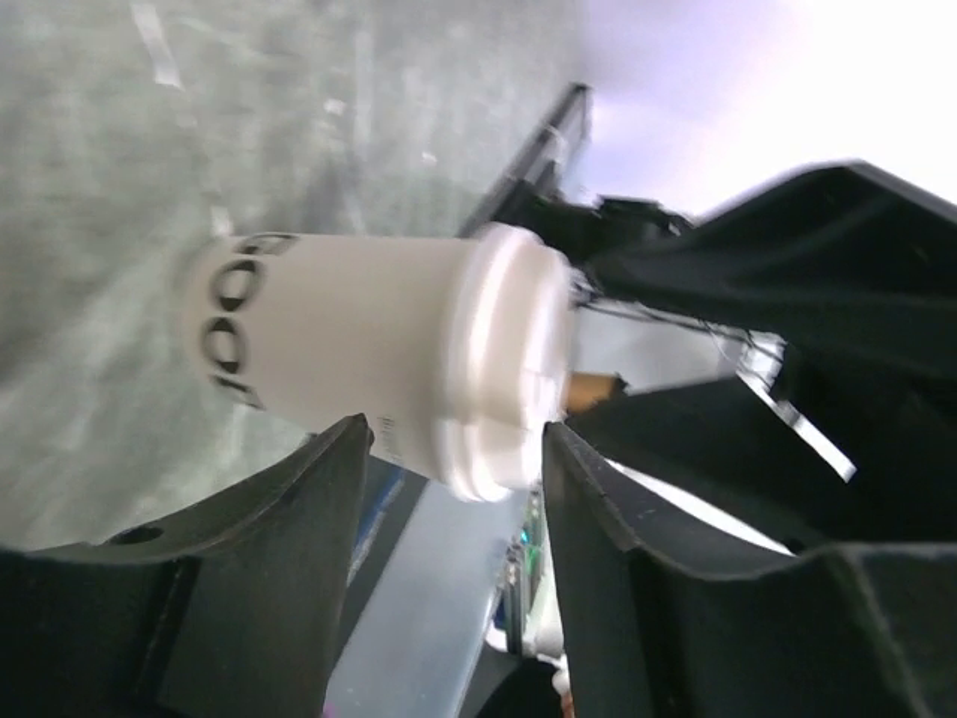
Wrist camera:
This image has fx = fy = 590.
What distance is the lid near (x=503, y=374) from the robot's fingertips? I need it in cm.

2.0 cm

